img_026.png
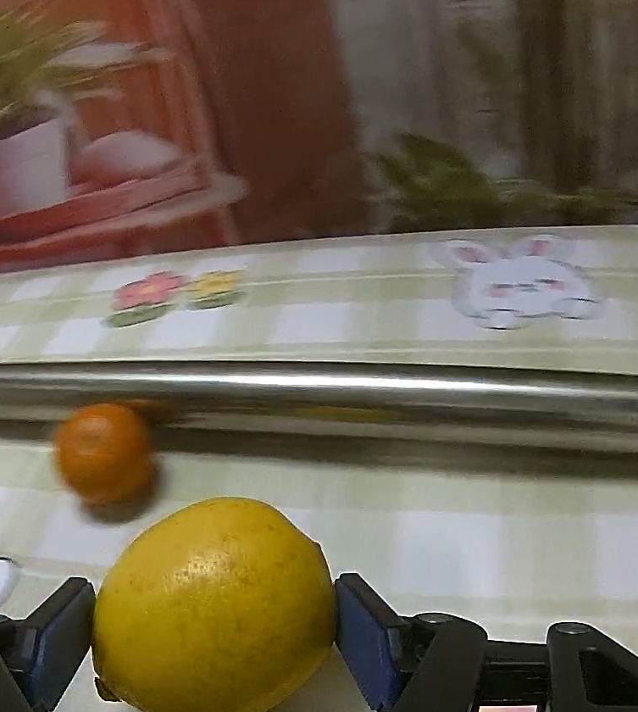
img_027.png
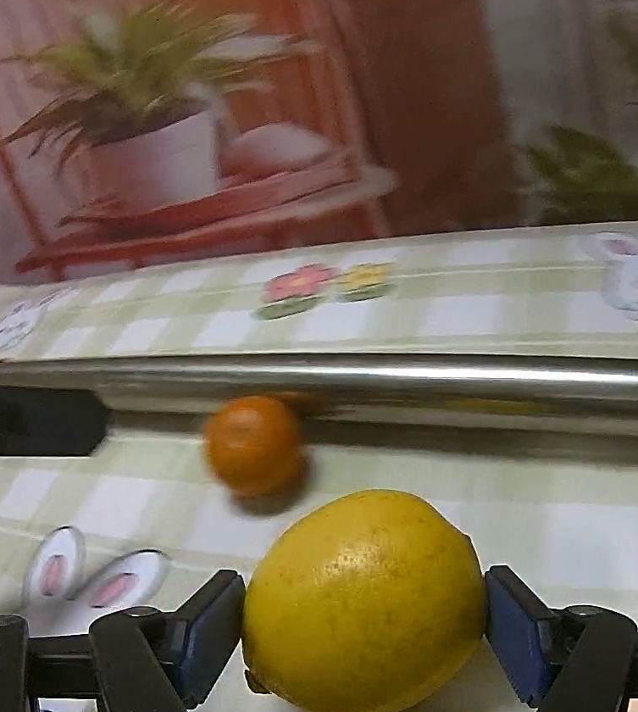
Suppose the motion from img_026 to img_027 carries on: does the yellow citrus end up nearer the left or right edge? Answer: right
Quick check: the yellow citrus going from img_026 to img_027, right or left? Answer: right
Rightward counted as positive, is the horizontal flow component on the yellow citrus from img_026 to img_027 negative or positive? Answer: positive
